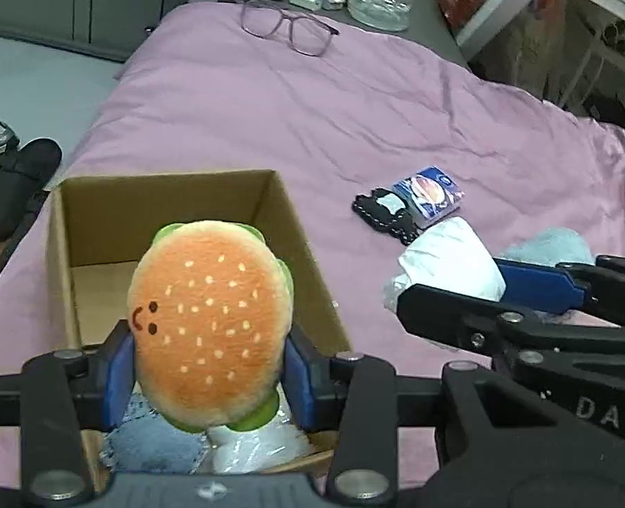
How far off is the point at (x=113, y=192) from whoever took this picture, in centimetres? 32.6 centimetres
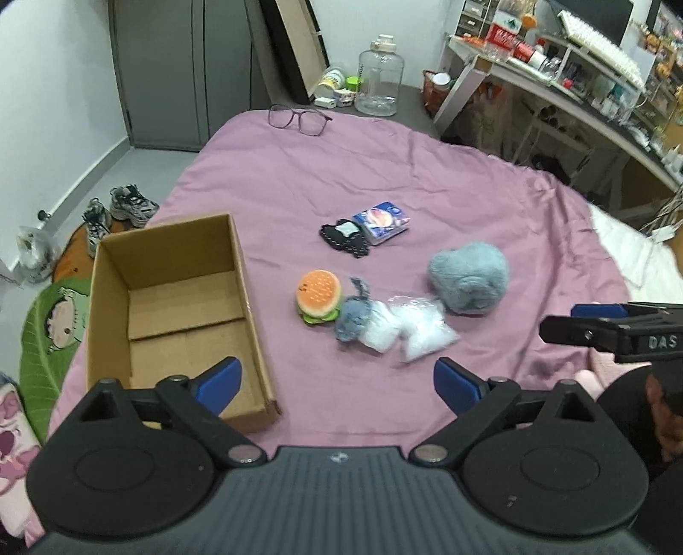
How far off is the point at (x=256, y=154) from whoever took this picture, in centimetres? 52.3 centimetres
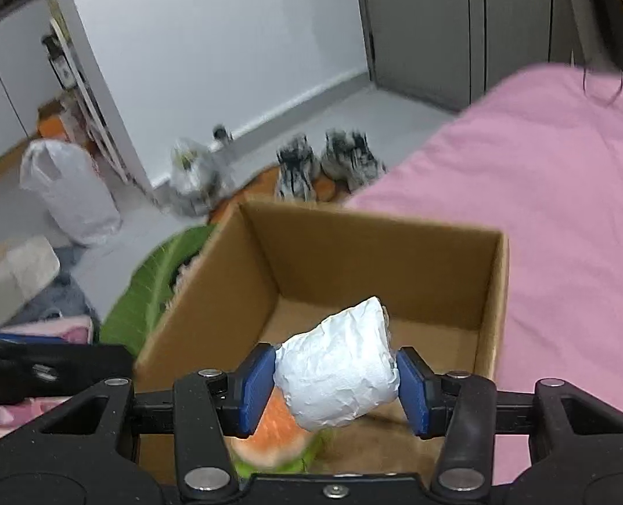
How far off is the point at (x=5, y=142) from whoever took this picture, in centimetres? 178.8 centimetres
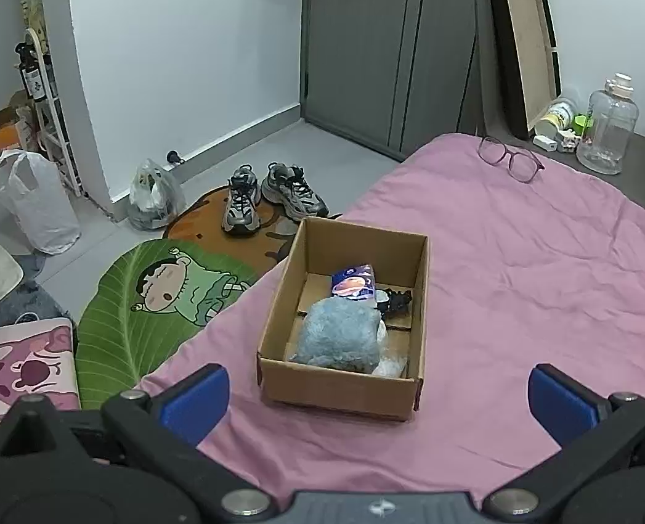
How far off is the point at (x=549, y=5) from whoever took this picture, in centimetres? 105.1 centimetres
